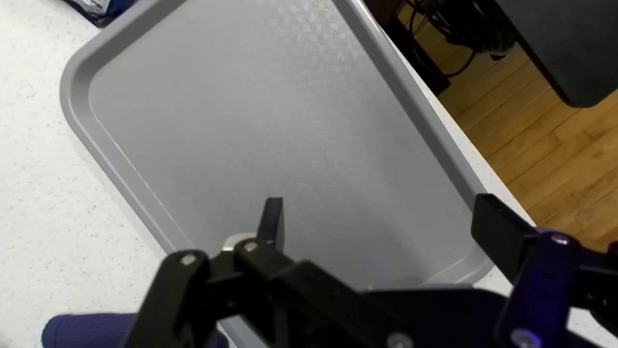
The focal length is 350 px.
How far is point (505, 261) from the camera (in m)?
0.134
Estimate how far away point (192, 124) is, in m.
0.365
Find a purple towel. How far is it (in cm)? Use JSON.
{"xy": [89, 330], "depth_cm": 38.4}
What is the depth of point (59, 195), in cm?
38.5
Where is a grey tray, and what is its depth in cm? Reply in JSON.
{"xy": [243, 100], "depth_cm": 35.8}
